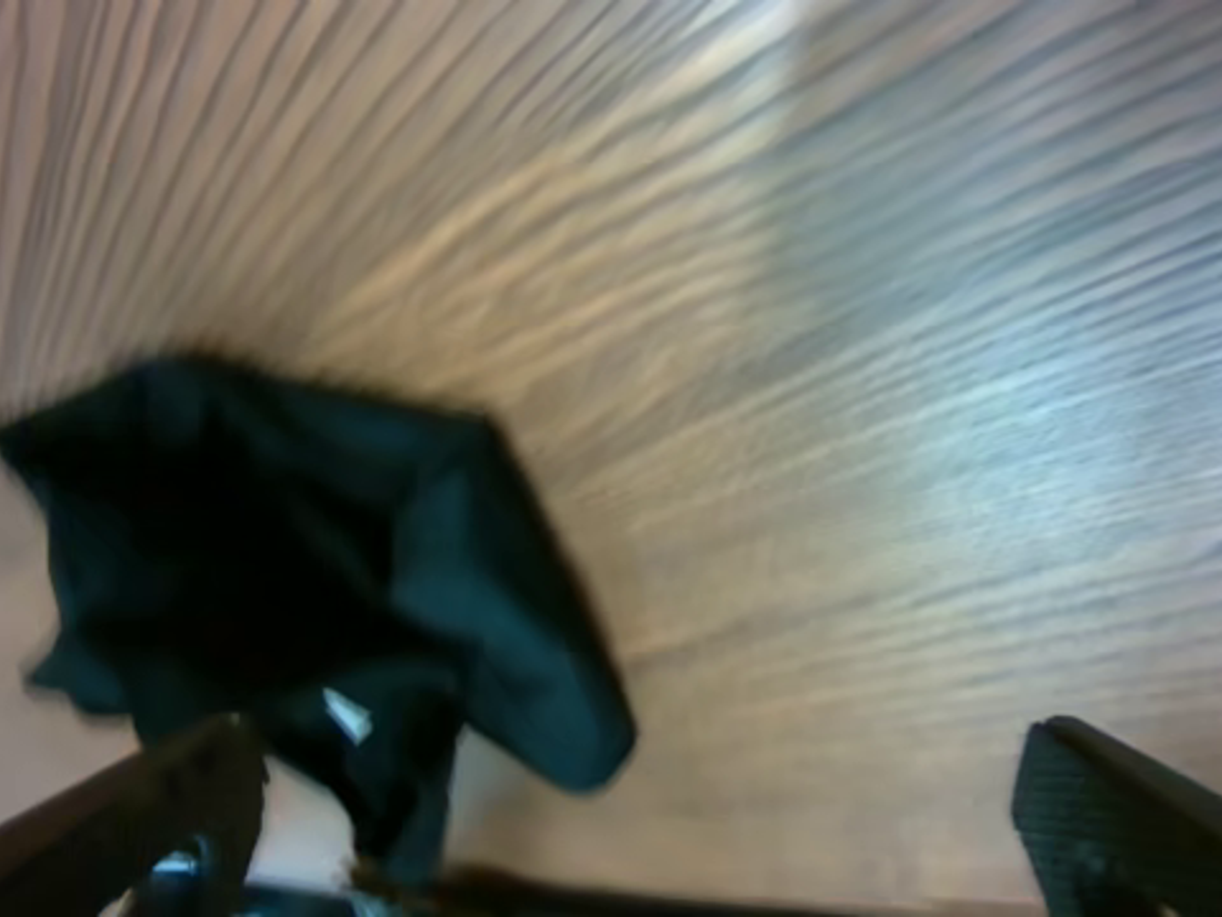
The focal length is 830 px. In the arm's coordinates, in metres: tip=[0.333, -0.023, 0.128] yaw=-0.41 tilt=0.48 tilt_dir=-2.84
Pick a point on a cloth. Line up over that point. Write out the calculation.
Cloth: at (304, 559)
Where the gripper would land: (860, 244)
Gap right in the image: about -0.181 m
Gap up in the image: about -0.155 m
Image right, in the arm's axes = (cos(yaw), sin(yaw)) = (cos(-0.41), sin(-0.41)) = (0.917, -0.399)
Image up, in the arm's axes = (-sin(yaw), cos(yaw)) = (0.399, 0.917)
Move = gap right * image right + gap up * image up = -0.181 * (0.917, -0.399) + (-0.155) * (0.399, 0.917) = (-0.228, -0.070) m
Target = tip + move = (0.333, -0.023) + (-0.228, -0.070) = (0.105, -0.093) m
Distance to move = sqrt((-0.228)^2 + (-0.070)^2) = 0.239 m
Already lined up (within 0.02 m)? 0.239 >= 0.02, so no
